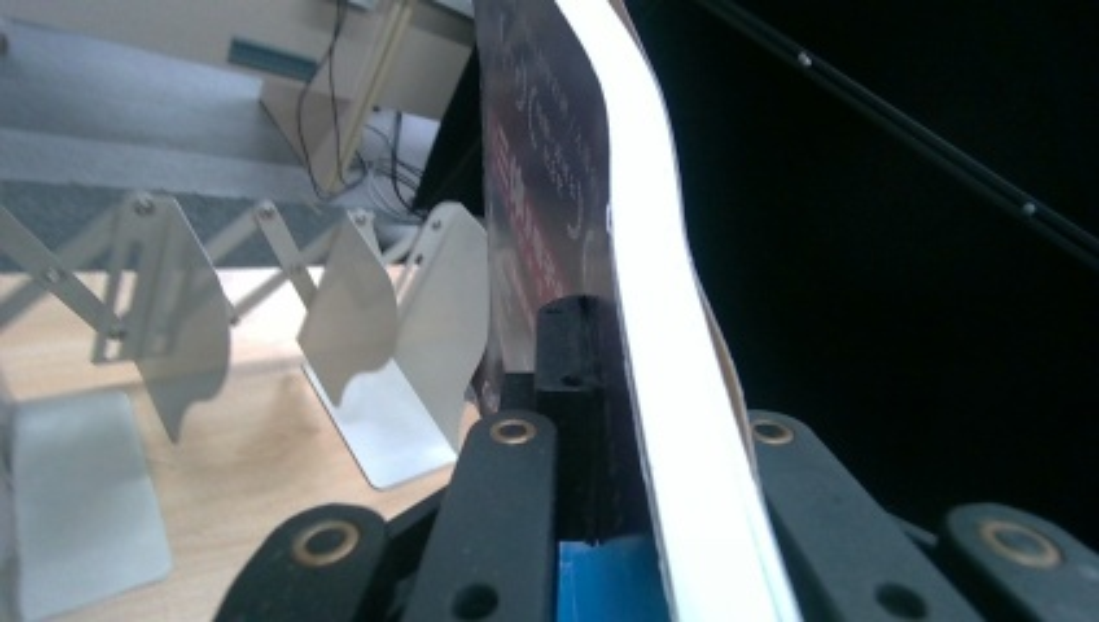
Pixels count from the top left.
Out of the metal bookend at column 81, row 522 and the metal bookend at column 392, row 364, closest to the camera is the metal bookend at column 81, row 522.
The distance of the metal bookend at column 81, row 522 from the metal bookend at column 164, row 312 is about 4.8 inches.
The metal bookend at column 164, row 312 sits 13.3 inches from the camera.
